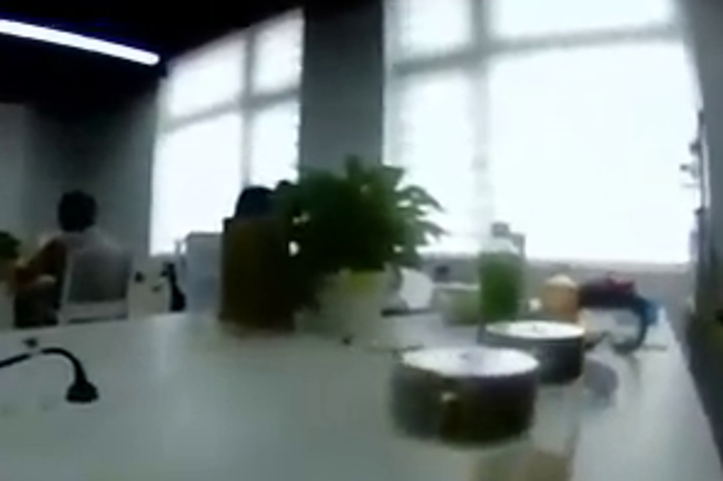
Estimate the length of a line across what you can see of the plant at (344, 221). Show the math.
Real size ≈ 31.4 cm
Endpoints: (290, 235), (434, 199)
Size in pixels = √((434 − 290)² + (235 − 199)²) = 148 px
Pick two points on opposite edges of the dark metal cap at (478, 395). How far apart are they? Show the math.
Real size ≈ 5.0 cm
Endpoints: (391, 395), (534, 395)
Size in pixels = 534 − 391 = 143 px
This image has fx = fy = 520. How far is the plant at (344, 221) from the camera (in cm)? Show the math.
Depth = focal length × real size ÷ size in pixels = 520 × 31.4 ÷ 148 = 110.3 cm
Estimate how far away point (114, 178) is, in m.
4.680
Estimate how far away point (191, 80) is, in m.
3.998
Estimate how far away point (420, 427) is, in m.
0.168
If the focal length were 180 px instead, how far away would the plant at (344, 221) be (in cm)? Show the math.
Depth = focal length × real size ÷ size in pixels = 180 × 31.4 ÷ 148 = 38.2 cm
